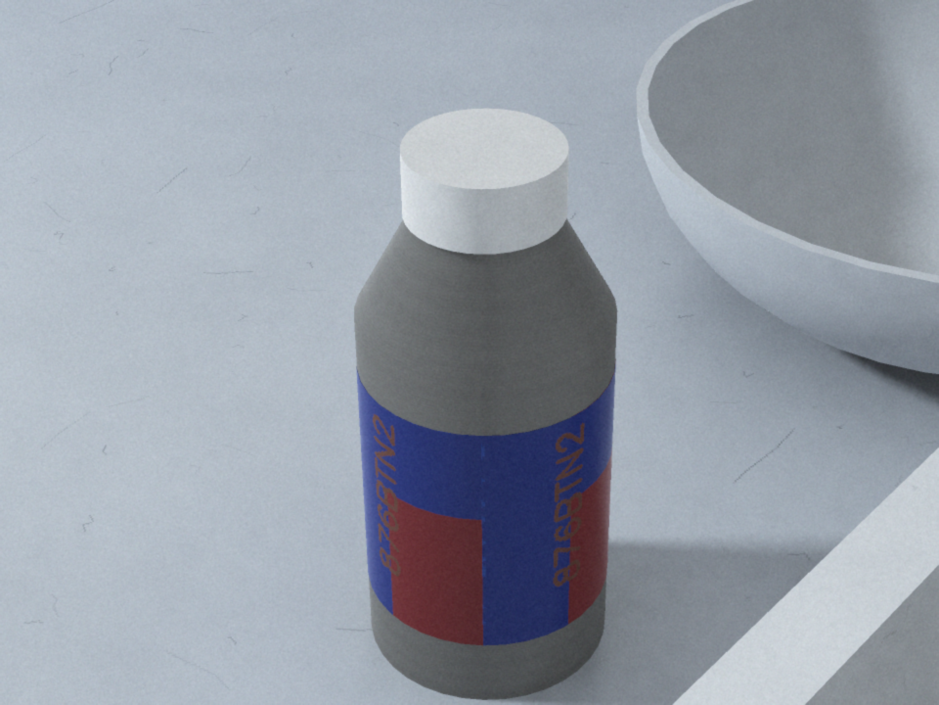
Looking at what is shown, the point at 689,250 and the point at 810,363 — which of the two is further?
the point at 689,250

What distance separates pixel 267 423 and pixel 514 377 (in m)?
0.134

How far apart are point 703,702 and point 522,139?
0.485 feet

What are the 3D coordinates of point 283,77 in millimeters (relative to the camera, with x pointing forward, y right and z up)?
(601, -61, 90)

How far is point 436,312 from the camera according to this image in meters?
0.325

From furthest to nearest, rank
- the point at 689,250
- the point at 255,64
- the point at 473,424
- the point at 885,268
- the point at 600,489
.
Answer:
the point at 255,64 > the point at 689,250 > the point at 885,268 > the point at 600,489 > the point at 473,424

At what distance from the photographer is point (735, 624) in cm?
38.6

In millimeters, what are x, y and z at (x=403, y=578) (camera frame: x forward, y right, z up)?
(359, -13, -44)

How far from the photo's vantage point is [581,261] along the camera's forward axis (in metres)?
0.334

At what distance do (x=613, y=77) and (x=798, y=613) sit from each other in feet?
1.320

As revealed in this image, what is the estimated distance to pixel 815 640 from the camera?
0.690 feet

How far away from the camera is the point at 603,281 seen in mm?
343

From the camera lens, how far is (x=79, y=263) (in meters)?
0.507

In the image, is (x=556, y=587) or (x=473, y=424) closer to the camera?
(x=473, y=424)

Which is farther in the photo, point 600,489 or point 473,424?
point 600,489

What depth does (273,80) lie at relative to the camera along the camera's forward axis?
23.59 inches

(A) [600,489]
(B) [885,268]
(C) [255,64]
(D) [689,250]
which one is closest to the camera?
(A) [600,489]

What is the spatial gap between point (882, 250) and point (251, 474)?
187 millimetres

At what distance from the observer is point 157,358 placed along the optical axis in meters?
0.469

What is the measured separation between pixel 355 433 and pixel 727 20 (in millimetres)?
167

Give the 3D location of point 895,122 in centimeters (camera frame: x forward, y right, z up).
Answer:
(53.6, 12.4, 6.7)

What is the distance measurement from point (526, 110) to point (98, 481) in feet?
0.698

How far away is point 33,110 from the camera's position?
22.99 inches
